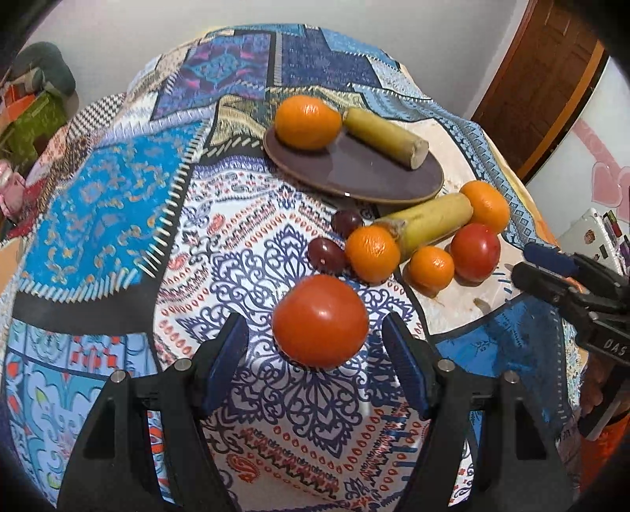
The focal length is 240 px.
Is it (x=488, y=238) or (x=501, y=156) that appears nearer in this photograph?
(x=488, y=238)

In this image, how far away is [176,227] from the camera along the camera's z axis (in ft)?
0.544

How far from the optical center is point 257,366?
0.115 meters

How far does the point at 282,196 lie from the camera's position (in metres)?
0.184

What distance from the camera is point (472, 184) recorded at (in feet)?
0.663

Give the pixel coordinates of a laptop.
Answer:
(594, 236)

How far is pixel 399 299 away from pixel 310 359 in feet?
0.270

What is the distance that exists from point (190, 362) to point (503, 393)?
0.108 metres

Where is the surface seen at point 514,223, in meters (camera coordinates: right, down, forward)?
(0.250, -0.039, 0.229)

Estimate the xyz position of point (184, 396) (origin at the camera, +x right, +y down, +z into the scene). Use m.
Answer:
(-0.040, 0.043, 0.057)

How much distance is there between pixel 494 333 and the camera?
0.483 ft

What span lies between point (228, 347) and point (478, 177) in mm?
326

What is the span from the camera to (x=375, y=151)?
0.256 metres

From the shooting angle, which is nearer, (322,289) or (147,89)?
(322,289)

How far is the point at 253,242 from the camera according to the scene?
155mm

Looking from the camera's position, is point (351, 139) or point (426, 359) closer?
point (426, 359)

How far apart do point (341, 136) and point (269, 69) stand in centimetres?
23.2

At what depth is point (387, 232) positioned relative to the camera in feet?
0.510
